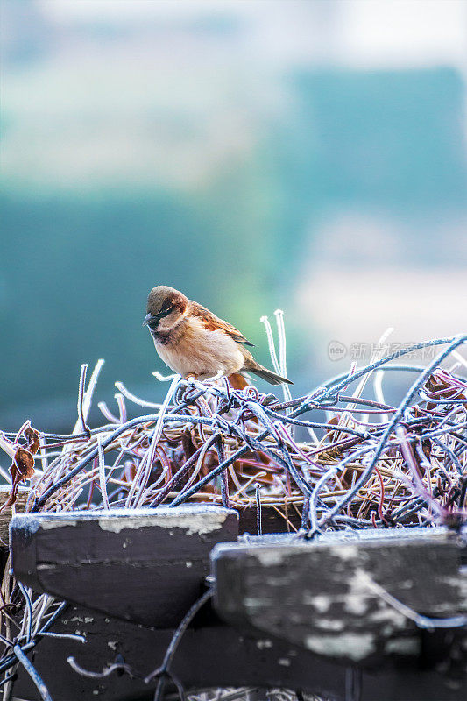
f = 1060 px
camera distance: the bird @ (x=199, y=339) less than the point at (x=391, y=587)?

no

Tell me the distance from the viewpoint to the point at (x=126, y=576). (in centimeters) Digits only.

48.7

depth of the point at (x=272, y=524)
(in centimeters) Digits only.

58.2

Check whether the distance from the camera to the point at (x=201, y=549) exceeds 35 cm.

yes

